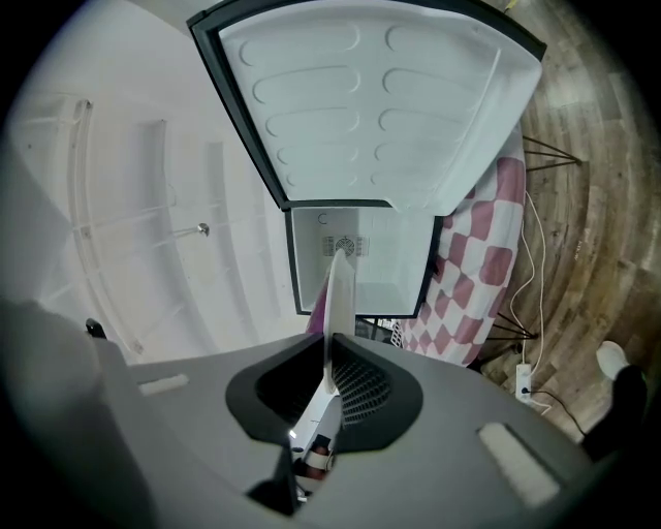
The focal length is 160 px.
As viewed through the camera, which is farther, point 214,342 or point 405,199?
point 214,342

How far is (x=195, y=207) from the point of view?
2.194 metres

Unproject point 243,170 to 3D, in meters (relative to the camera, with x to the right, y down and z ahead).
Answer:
(-2.122, -2.151, 3.150)

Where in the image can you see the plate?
(336, 293)

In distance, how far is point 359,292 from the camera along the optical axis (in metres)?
0.674

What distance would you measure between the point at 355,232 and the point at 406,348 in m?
0.602

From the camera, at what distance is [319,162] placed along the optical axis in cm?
27.6

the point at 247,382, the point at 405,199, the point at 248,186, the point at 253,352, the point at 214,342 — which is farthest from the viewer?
the point at 248,186

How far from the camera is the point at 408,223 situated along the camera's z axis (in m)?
0.582

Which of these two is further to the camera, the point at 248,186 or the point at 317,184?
the point at 248,186

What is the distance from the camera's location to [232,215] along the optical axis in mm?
3052

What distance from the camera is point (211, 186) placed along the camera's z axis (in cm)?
246.2

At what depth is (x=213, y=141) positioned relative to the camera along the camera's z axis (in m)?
2.205

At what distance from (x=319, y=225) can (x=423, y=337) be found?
0.621m

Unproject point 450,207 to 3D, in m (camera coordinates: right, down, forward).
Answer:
(0.265, -0.119, 0.288)

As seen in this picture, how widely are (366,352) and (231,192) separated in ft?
13.063

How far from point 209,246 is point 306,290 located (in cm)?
280.8

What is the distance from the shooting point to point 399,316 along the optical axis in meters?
0.551
